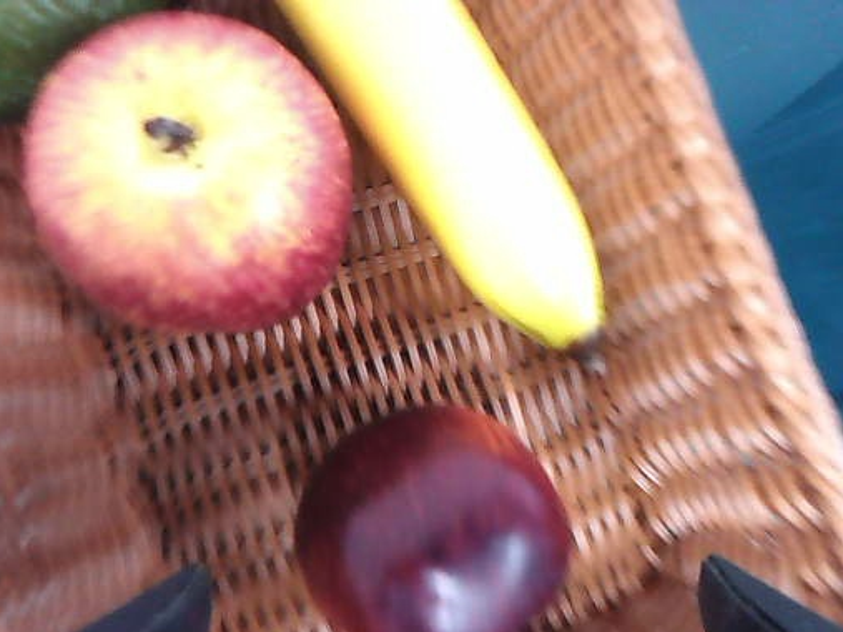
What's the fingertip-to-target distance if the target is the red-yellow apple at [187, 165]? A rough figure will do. About 4 inches.
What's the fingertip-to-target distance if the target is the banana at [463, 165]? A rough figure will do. About 4 inches.
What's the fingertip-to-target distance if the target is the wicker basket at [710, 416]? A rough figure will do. About 4 inches.
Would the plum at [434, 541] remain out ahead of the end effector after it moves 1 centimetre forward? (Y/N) Y
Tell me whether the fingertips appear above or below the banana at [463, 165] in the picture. Below.
